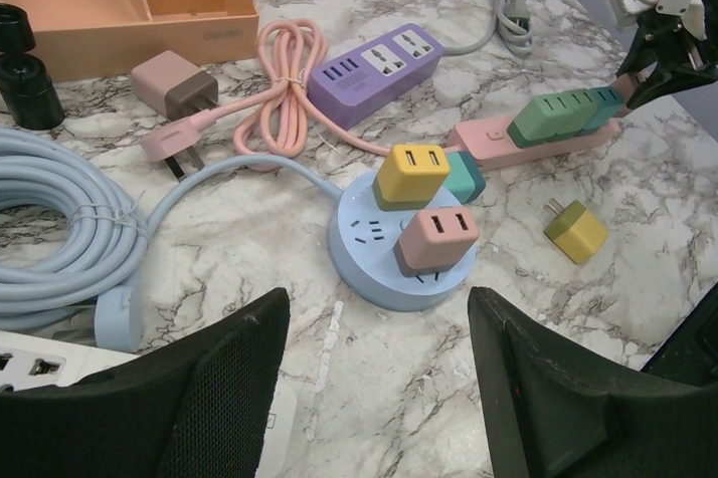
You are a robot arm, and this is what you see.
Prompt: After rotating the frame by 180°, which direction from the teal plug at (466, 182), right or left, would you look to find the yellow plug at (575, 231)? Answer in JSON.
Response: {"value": "left"}

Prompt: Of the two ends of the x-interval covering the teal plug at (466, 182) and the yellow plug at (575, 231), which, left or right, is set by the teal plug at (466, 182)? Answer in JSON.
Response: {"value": "left"}

